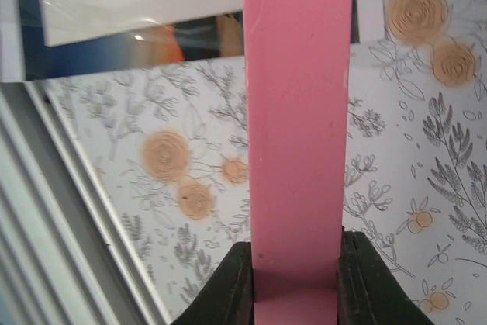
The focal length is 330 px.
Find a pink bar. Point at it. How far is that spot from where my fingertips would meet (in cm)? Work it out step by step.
Where the fingertips would meet: pixel (288, 260), depth ≈ 9.5 cm
Pink bar: pixel (297, 108), depth ≈ 7.5 cm
Forward = object depth - fingertip depth = 7.5 - 9.5 = -2.0 cm
Right of the fingertips ≈ 0.1 cm
Down from the fingertips ≈ -4.1 cm
Total distance = √(forward² + right² + down²) = √((-2.0)² + 0.1² + (-4.1)²) = 4.6 cm
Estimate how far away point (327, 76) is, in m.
0.072
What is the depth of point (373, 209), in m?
0.229
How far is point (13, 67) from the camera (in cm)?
26.6
